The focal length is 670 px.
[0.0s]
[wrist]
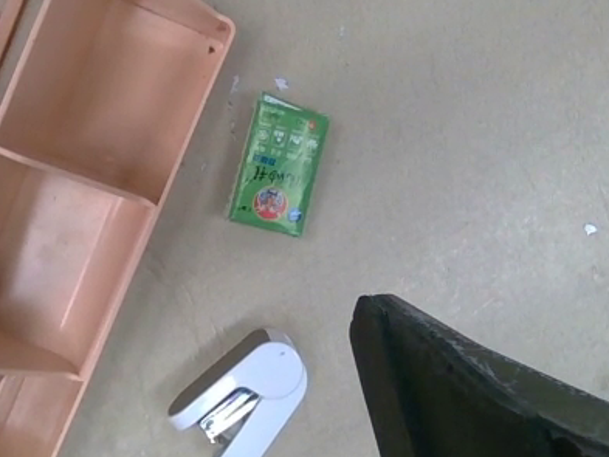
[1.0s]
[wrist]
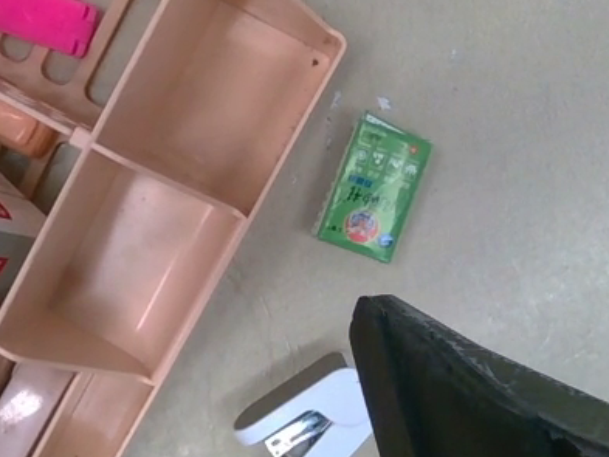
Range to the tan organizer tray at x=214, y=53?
about 302mm
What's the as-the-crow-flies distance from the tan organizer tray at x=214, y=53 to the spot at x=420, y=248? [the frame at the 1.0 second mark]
about 131mm
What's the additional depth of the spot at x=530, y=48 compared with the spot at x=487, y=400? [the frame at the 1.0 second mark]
about 216mm
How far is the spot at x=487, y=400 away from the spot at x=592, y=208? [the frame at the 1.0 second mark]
about 248mm
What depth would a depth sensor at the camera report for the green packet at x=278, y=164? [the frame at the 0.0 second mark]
about 299mm
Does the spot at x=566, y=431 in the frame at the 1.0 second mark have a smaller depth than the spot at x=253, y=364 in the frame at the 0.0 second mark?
yes
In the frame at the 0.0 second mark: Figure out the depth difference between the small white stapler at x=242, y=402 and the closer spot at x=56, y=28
about 68mm
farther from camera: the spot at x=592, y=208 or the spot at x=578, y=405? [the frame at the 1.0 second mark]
the spot at x=592, y=208
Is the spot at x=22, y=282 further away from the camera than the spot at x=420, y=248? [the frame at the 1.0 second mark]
no
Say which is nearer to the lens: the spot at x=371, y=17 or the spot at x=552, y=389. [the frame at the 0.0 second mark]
the spot at x=552, y=389
